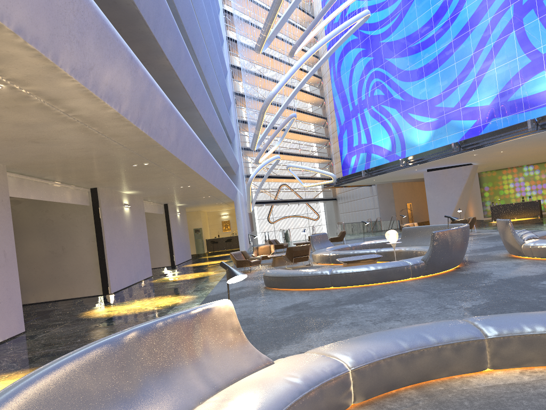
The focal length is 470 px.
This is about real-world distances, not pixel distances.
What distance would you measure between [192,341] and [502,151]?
2746 cm

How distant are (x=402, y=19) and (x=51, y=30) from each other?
99.6 feet

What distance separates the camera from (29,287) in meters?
15.1

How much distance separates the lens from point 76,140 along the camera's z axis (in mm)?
8331

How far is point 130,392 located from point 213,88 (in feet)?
74.3

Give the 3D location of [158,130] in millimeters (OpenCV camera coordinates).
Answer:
(-2217, -1755, 9160)

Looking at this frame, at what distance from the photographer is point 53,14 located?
4.51 m

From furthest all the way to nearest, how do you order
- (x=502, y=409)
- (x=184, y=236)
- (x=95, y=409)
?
(x=184, y=236), (x=502, y=409), (x=95, y=409)

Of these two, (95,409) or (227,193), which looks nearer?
(95,409)

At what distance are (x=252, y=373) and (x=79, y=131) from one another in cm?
561

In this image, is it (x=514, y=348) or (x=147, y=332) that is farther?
(x=514, y=348)

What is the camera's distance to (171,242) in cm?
2587

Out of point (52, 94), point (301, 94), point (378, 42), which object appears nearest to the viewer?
point (52, 94)

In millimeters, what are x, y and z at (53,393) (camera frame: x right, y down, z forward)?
(-1062, 832, 2281)

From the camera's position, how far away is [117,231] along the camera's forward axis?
16.5 metres

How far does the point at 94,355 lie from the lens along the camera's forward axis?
2.70 metres

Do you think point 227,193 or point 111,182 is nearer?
point 111,182

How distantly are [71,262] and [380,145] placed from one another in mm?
25386

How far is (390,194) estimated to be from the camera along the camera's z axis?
150ft

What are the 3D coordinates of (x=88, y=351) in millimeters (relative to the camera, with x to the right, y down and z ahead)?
(-1049, 739, 2682)

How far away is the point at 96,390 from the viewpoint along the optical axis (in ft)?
8.60

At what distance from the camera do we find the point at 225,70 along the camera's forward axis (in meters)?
37.4

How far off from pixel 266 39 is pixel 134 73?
12.2m
